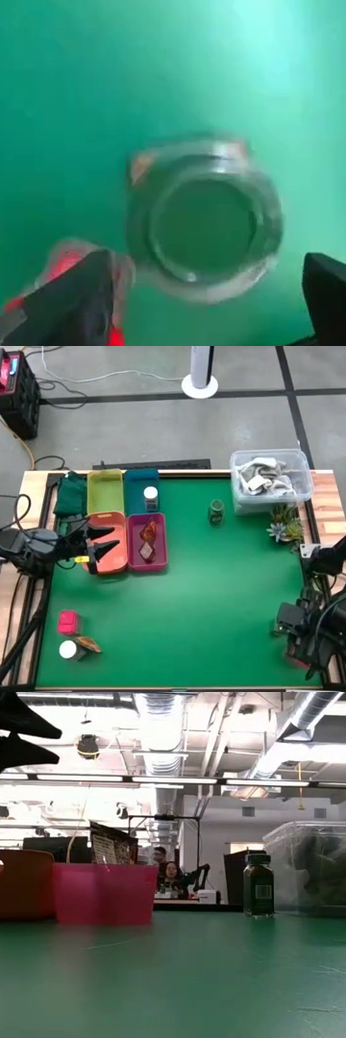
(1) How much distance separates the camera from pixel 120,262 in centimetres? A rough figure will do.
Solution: approximately 22cm
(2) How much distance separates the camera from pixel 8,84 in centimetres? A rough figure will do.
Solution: approximately 21cm
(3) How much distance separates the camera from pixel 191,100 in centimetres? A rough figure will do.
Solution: approximately 21cm
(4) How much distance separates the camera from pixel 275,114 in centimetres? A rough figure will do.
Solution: approximately 21cm
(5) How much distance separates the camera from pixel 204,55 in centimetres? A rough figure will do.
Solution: approximately 21cm
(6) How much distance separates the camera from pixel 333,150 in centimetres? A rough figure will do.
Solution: approximately 22cm
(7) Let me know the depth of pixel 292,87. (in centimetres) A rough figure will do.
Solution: approximately 21cm
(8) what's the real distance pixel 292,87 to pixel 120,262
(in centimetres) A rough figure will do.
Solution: approximately 13cm
